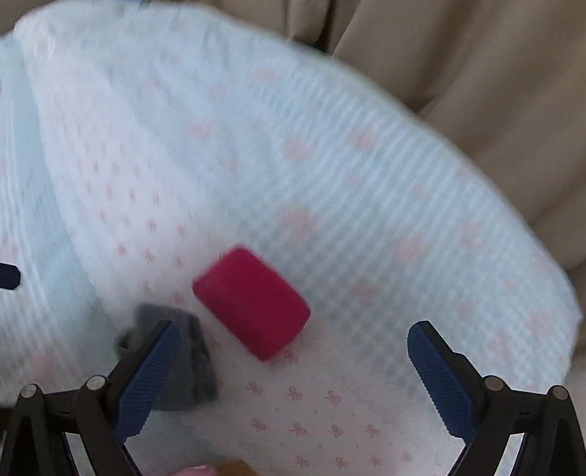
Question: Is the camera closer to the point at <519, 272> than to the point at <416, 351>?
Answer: No.

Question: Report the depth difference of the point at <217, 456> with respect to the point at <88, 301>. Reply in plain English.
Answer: Depth difference is -3.1 cm.

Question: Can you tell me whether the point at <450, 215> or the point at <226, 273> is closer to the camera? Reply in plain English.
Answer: The nearer one is the point at <226, 273>.

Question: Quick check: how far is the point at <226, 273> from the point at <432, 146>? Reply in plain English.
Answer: Roughly 31.9 cm in a straight line.

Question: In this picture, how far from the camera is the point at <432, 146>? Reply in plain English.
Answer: The depth is 34.3 cm.

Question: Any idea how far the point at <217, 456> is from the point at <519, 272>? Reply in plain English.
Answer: The distance is about 43.0 cm.

